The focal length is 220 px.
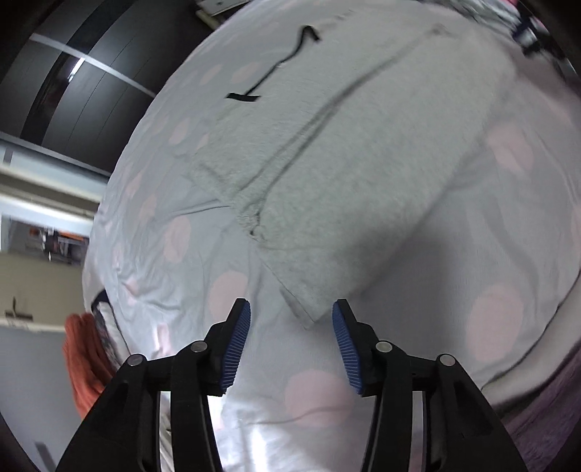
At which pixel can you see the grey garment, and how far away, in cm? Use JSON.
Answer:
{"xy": [345, 153], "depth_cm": 20.4}

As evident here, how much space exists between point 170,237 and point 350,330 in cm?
31.8

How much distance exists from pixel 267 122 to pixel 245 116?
0.055 metres

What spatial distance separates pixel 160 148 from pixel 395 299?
52.9 cm

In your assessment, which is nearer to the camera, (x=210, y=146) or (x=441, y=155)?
(x=441, y=155)

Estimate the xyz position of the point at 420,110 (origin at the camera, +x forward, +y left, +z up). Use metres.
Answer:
(0.171, -0.135, 0.141)

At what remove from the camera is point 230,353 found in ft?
0.255

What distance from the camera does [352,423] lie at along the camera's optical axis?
0.506 ft

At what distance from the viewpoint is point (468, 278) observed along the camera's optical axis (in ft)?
0.446

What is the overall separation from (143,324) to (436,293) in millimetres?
444

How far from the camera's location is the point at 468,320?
5.13 inches

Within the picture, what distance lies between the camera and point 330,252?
0.196 m

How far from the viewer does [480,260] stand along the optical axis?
0.435 feet

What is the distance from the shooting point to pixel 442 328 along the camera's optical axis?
0.140 metres

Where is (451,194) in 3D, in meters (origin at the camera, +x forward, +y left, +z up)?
(0.151, -0.138, 0.045)

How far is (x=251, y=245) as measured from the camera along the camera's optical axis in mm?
238

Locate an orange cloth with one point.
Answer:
(86, 356)

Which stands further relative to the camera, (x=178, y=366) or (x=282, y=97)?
(x=282, y=97)

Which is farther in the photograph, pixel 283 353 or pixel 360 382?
pixel 283 353
